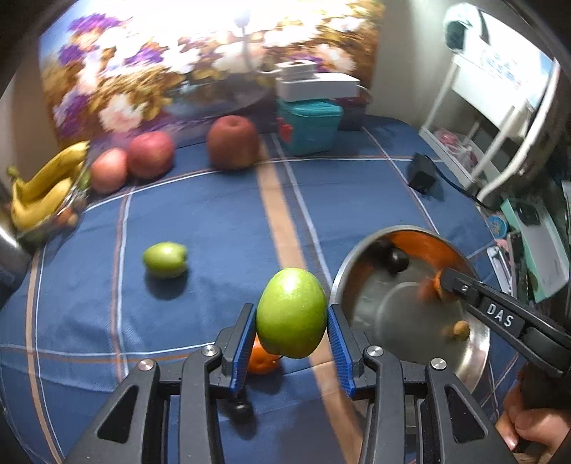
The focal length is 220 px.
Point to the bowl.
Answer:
(478, 346)

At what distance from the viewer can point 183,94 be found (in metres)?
0.236

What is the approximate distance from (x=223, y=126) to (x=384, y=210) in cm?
24.2

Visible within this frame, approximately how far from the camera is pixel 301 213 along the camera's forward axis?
0.844 ft

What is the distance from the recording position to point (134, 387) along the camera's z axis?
0.052 m

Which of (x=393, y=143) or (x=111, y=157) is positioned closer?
(x=111, y=157)

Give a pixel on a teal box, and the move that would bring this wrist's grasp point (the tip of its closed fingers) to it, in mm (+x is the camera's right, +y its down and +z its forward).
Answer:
[309, 127], offset (29, -206, 139)

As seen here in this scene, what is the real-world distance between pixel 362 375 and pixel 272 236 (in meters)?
0.186

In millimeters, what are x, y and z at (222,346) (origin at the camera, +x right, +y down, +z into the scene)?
(-29, 41, 84)

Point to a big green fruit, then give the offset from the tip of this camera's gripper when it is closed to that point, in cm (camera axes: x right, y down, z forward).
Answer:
(291, 313), offset (0.1, -0.5, -2.9)

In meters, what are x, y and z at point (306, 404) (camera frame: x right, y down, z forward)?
(0.016, 0.139, 0.164)

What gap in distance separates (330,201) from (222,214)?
13.6 cm

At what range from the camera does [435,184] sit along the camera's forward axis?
0.332m

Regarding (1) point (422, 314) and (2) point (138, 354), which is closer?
(2) point (138, 354)

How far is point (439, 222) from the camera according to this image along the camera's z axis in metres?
0.287

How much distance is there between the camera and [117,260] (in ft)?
0.674

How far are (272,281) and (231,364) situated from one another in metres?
0.051

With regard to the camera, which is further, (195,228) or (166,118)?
(166,118)

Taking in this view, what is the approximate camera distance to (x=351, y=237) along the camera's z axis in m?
0.250

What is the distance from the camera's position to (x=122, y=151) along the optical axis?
24.1 cm
